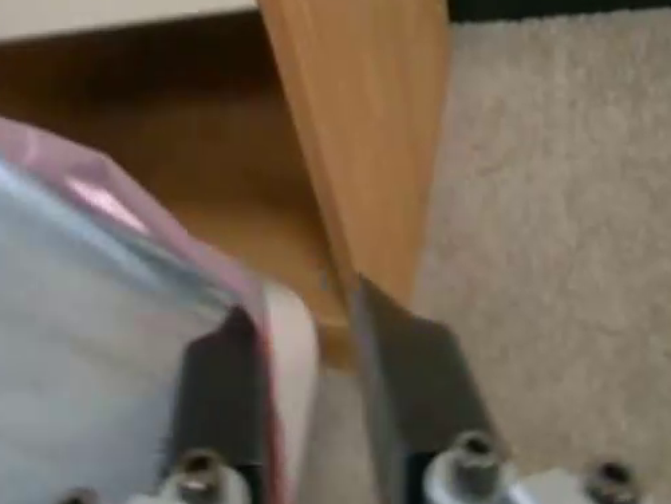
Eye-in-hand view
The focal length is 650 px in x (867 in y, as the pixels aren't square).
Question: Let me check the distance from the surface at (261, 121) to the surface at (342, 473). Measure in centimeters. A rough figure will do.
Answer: Approx. 27 centimeters.

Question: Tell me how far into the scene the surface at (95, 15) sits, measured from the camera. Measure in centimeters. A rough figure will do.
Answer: Approx. 38 centimeters.

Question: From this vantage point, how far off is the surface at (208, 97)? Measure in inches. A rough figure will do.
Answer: Approx. 27 inches.

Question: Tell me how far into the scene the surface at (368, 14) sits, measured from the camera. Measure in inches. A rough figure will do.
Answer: Approx. 18 inches.

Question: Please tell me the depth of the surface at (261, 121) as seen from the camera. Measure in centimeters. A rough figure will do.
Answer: Approx. 64 centimeters.

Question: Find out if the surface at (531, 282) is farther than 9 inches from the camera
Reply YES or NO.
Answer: YES.

